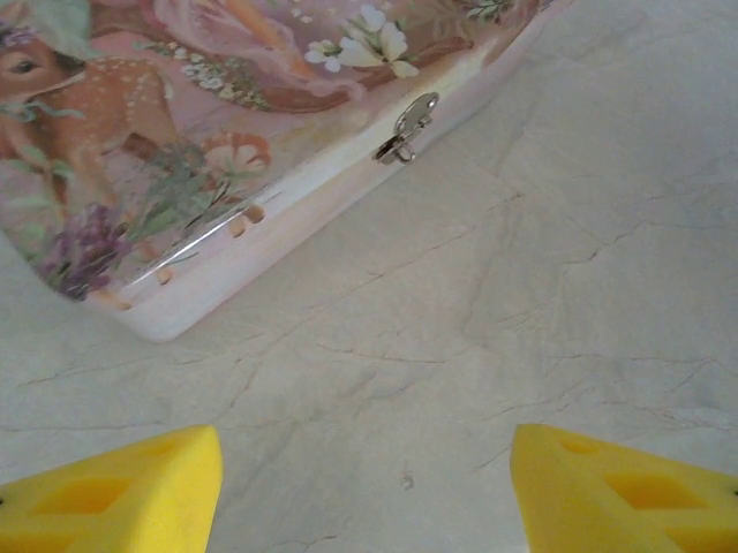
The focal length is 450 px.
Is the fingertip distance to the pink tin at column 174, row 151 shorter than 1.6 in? No.
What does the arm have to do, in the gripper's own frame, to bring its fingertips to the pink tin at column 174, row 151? 2.1 in left; 1.9 in up; 2.4 in forward.
